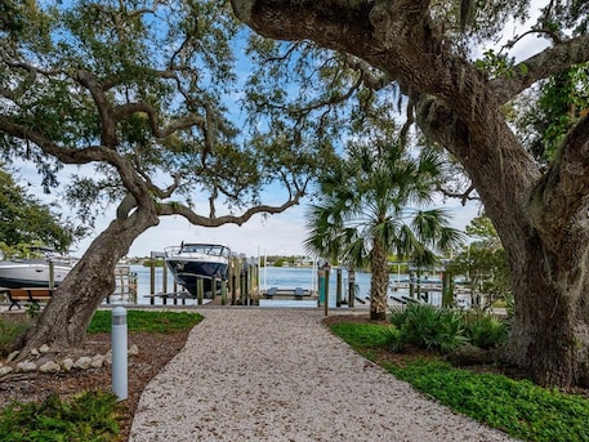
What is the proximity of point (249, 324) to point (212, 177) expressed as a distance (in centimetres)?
402

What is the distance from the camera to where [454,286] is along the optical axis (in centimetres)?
959

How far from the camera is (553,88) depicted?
5.00 meters

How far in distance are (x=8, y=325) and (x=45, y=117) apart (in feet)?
12.4

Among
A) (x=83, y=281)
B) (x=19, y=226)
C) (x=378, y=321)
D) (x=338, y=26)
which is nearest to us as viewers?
(x=338, y=26)

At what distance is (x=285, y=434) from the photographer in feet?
9.98

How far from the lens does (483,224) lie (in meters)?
9.57

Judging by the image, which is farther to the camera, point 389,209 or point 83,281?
point 389,209

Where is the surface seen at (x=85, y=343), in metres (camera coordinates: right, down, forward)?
(-3.26, 1.92, 5.56)

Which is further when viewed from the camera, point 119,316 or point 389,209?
point 389,209

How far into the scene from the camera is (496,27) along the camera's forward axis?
7092 mm

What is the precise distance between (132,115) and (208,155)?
2.66 metres

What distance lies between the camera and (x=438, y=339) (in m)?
5.77

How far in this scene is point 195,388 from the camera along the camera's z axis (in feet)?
13.6

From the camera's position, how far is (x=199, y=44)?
8.15 m

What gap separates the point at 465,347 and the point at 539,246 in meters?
1.86

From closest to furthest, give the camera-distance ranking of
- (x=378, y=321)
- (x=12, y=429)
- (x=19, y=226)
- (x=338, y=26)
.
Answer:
(x=12, y=429), (x=338, y=26), (x=19, y=226), (x=378, y=321)

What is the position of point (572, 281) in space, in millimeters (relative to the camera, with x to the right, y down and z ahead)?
(3096, 681, 4059)

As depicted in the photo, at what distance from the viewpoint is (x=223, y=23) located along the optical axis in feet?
26.4

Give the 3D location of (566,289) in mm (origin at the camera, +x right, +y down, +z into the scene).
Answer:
(3039, 771, 4075)

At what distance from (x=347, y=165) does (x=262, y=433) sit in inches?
269

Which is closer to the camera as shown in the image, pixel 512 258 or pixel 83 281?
pixel 512 258

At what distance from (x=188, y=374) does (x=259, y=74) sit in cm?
742
